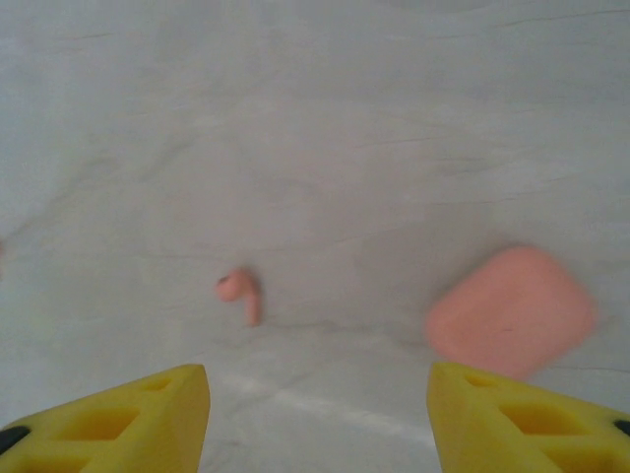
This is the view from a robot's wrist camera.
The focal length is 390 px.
I'm aiming for the closed pink case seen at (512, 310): left or right from here?
right
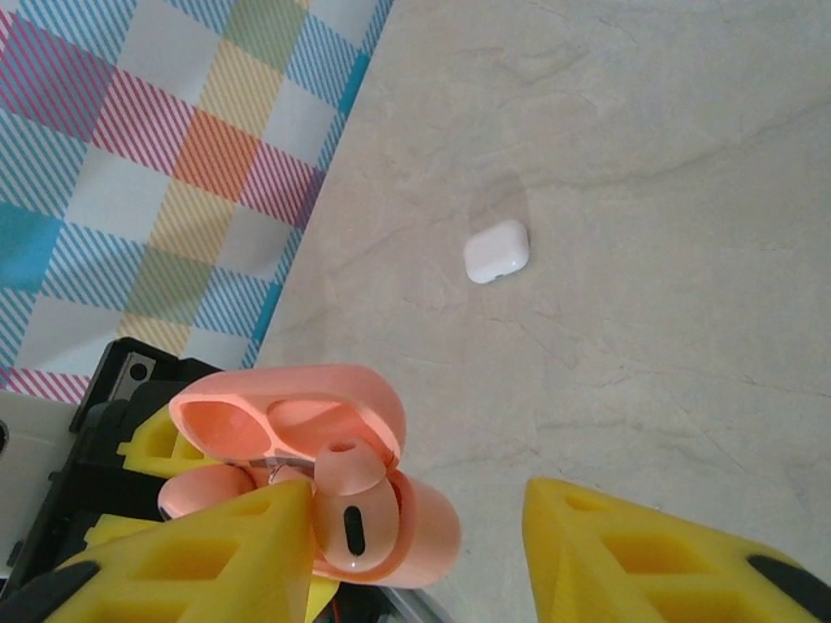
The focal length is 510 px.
I'm aiming for the pinkish-orange earbud: left or right from here?
left
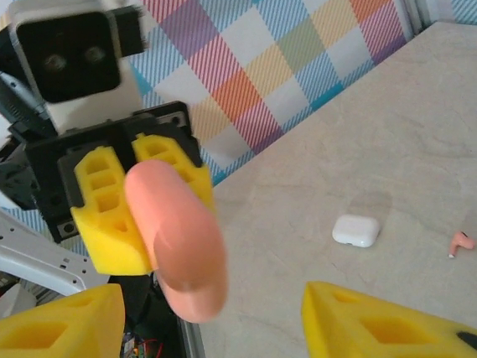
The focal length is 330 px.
I'm aiming for the white charging case seen at (355, 230): left or right from here?
right
